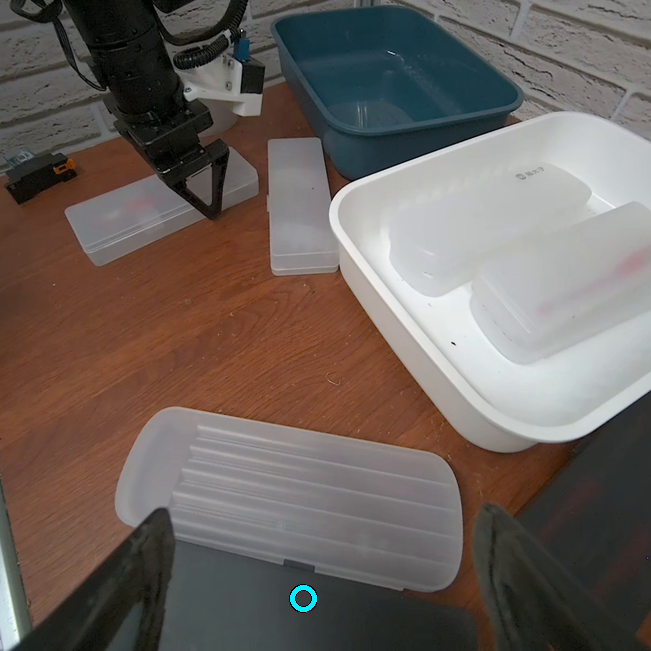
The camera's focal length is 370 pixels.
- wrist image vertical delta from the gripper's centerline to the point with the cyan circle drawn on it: Down by 0.121m
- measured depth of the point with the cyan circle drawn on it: 0.193m
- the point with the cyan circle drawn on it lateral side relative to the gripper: Left
